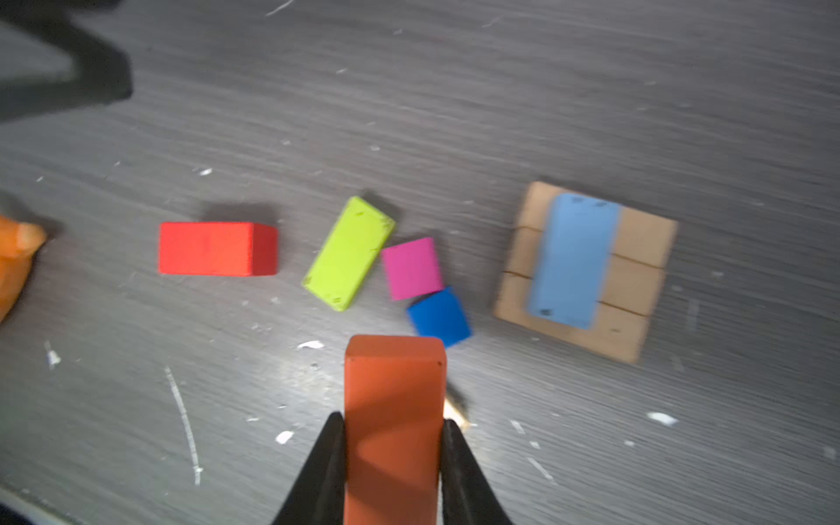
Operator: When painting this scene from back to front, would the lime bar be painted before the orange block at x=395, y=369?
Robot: Yes.
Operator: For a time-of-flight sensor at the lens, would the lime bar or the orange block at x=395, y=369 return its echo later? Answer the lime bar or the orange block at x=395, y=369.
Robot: The lime bar.
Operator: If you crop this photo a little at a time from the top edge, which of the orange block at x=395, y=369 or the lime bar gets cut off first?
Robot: The lime bar.
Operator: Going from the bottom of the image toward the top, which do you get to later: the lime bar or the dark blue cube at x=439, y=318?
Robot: The lime bar.
